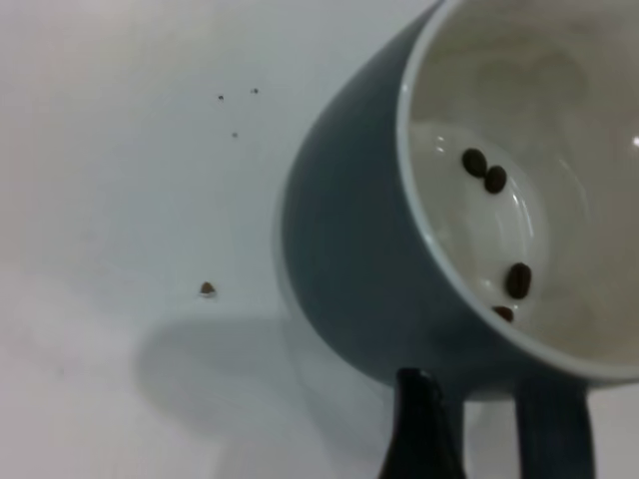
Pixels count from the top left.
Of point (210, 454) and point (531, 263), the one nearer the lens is point (210, 454).
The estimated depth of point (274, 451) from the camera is 18 centimetres.
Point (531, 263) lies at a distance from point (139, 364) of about 13 centimetres.
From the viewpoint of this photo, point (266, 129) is 20 centimetres away.
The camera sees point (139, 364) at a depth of 17 centimetres.
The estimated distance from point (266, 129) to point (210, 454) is 10 centimetres.
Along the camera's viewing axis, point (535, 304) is 20 centimetres out.
